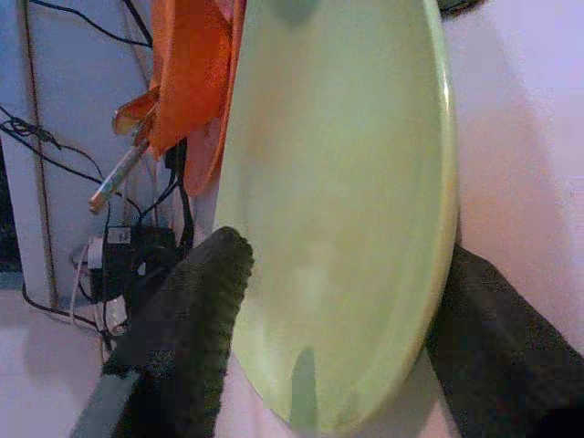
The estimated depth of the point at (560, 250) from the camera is 0.075 meters.
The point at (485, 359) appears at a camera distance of 0.066 meters.
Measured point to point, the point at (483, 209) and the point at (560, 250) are 0.019 meters apart.
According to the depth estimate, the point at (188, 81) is 0.287 meters from the camera.
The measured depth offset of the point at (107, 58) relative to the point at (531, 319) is 0.403 meters.
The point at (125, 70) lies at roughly 0.482 meters from the camera.
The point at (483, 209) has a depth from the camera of 0.089 meters.
